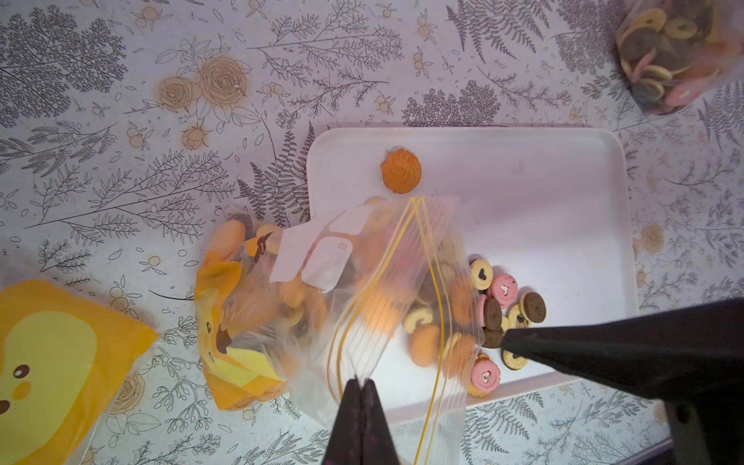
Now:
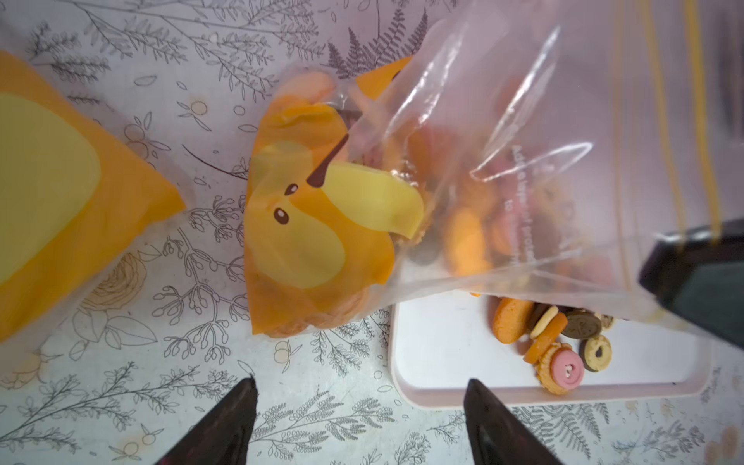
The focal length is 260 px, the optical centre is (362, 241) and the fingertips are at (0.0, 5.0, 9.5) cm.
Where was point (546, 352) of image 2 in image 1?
[464, 366]
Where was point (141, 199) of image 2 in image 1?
[125, 348]
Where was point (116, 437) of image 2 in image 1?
out of view
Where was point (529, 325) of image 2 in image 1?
[440, 349]
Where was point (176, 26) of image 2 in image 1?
[127, 210]
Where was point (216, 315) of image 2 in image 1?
[196, 398]
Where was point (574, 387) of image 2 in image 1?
[494, 388]
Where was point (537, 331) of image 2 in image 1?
[445, 353]
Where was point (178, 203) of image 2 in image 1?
[152, 337]
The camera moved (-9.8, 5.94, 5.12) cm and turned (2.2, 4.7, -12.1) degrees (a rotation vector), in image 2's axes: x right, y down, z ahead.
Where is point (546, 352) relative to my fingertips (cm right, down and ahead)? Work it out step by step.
In image 1: (464, 366)
Lens distortion: small
With the camera's turn undone = (464, 366) rotated by (-2.2, -4.7, 12.1) degrees = (413, 392)
Shift in x = 413 - 546 = -133 px
Pixels from centre = 413 - 362 = 51 px
Depth = (focal length * move right - pixels from centre * move ahead) / shift = (260 * (-9.8) - 51 * 5.12) / (-133) = (-2548 - 261.12) / (-133) = -2809.12 / (-133) = 21.1 cm
Right of the camera ~ 14.9 cm
Down from the camera ~ 8.5 cm
Offset = (right, down, depth) - fingertips = (14.9, 8.5, 21.1) - (0.0, 5.0, 9.5) = (14.9, 3.5, 11.6) cm
Between the fingers? no
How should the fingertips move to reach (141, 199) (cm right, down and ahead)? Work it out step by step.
In image 1: (125, 348)
Lens distortion: small, but non-square pixels can throw off triangulation
Depth ~ 12.4 cm
Right of the camera = (x - centre x) * depth / focal length = (141 - 362) * 12.4 / 260 = -10.5 cm
Down from the camera = (y - centre y) * depth / focal length = (199 - 241) * 12.4 / 260 = -2.0 cm
Offset = (right, down, depth) - fingertips = (-10.5, -2.0, 12.4) - (0.0, 5.0, 9.5) = (-10.5, -7.0, 2.9) cm
Between the fingers? no
